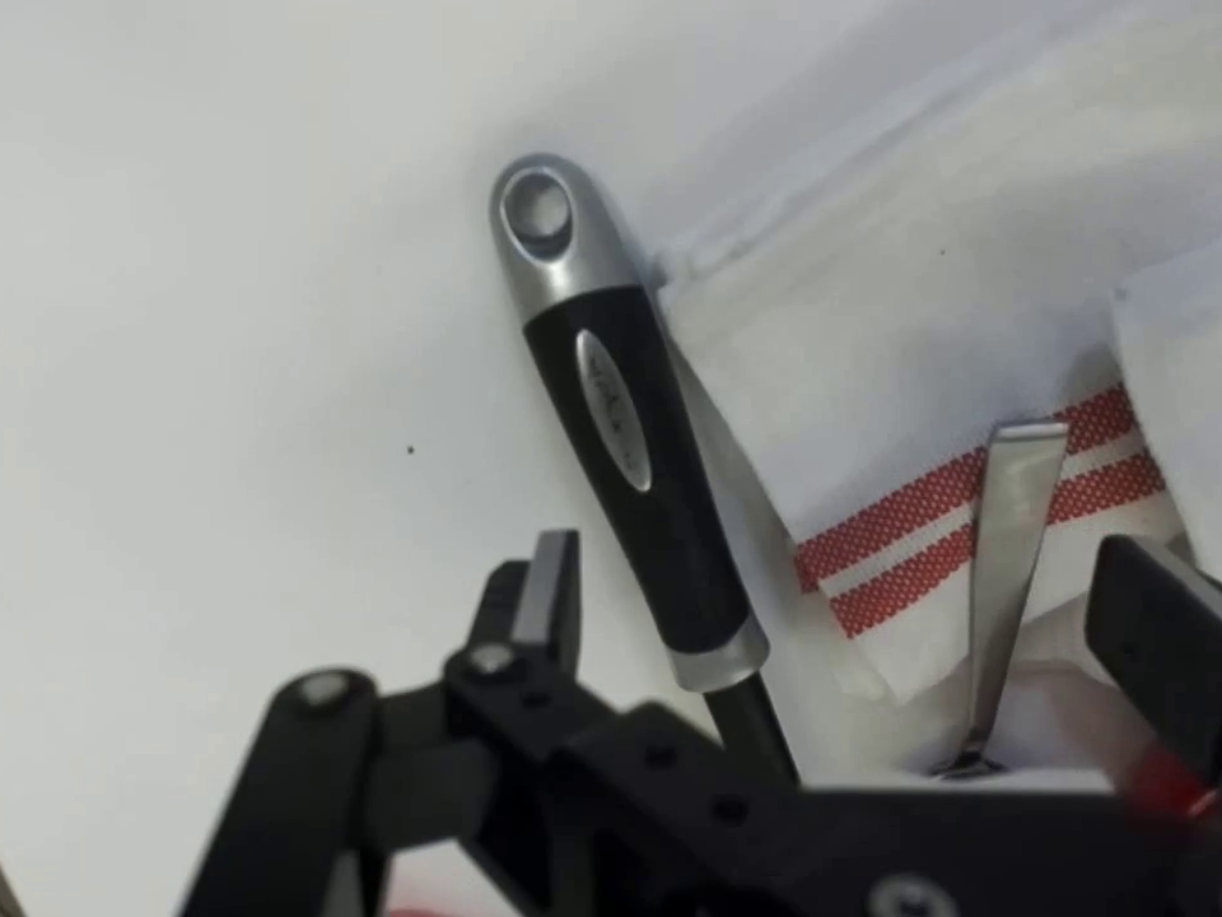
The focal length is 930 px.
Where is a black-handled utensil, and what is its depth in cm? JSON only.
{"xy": [596, 339], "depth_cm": 20.2}
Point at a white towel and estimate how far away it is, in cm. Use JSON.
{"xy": [890, 294], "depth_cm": 19.6}
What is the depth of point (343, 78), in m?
0.206
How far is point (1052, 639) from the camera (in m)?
0.230
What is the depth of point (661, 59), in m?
0.202
